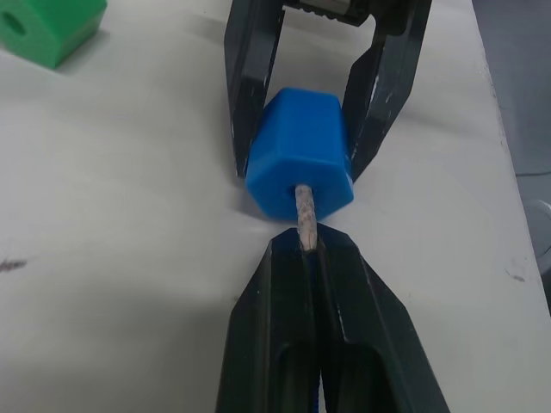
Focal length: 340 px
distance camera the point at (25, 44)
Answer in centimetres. The camera is 11.7 cm from the point at (25, 44).
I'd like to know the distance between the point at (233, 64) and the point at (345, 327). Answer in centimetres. ~8.1 cm
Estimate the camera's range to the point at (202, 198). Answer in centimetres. 11.4 cm.
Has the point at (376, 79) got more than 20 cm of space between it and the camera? No
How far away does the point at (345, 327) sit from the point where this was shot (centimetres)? About 5.8 cm from the camera.
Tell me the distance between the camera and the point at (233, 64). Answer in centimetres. Roughly 10.2 cm.
